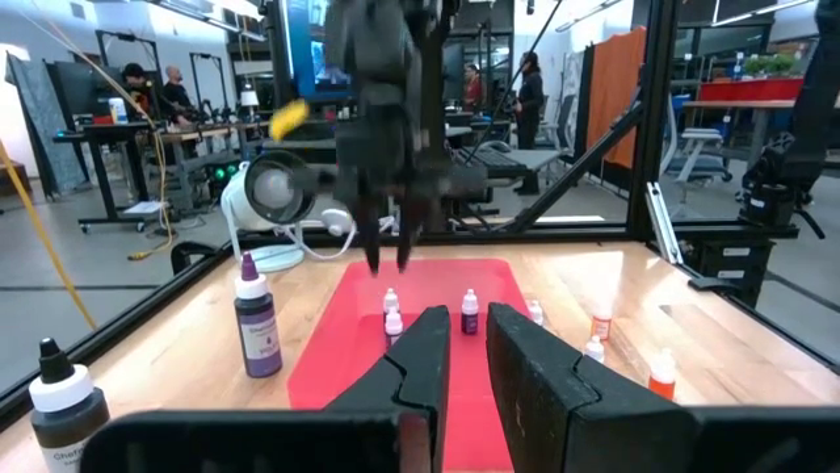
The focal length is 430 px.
Prompt: Hauling the dark bottle @ 59,400 over to the purple bottle @ 256,319, which side of the dark bottle @ 59,400 is the leading side, left or right?
Response: Right

Prompt: With pixel x increasing to the right, is the purple bottle @ 256,319's x-coordinate minus the image centre's x negative or positive?
Response: Negative

Prompt: Which direction should the purple bottle @ 256,319 be pushed, away from the camera or toward the camera, so it ends up the same distance from the lens as the dark bottle @ 59,400?
Response: Toward the camera

